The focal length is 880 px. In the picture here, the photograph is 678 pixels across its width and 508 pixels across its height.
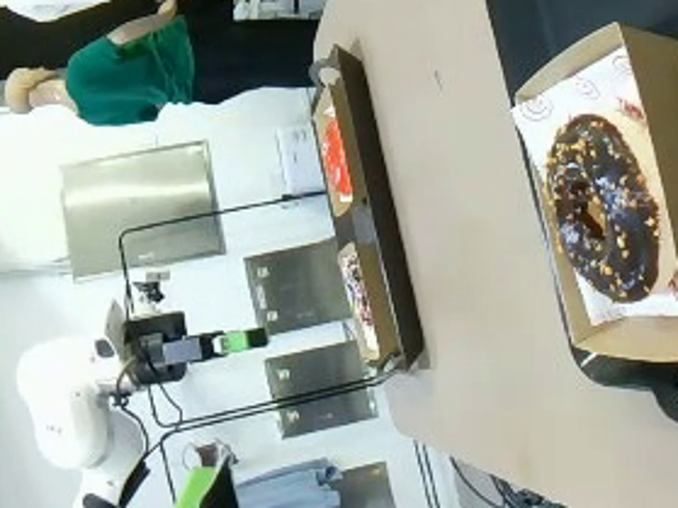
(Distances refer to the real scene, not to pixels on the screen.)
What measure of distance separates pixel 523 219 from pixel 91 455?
0.733 metres

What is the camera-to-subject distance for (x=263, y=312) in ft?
14.857

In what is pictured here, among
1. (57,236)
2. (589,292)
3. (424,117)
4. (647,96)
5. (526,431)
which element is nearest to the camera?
(647,96)

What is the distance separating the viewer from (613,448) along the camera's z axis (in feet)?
1.720

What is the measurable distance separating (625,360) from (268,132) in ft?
13.800

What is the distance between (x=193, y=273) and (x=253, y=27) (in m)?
1.678

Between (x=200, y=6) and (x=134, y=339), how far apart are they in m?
2.180

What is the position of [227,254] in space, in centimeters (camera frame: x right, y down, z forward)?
(-57.1, 0.1, 446.7)

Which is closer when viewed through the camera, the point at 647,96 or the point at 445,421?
the point at 647,96

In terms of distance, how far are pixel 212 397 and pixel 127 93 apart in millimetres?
2019

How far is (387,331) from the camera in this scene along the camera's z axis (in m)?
1.046

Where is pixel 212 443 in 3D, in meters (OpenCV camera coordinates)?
(-0.668, 0.977, 4.487)

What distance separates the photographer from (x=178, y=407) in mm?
4466

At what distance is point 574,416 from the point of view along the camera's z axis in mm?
579

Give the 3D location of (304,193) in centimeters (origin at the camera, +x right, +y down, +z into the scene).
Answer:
(-18.0, -31.4, 457.7)

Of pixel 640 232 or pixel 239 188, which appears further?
pixel 239 188

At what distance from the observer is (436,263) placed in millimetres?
855

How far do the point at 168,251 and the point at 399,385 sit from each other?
3392mm

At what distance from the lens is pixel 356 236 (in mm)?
1065

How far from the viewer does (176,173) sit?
4.454m

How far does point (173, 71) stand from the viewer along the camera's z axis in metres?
2.971

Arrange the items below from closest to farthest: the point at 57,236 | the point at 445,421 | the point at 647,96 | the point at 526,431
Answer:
the point at 647,96, the point at 526,431, the point at 445,421, the point at 57,236

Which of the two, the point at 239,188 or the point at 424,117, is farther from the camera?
the point at 239,188
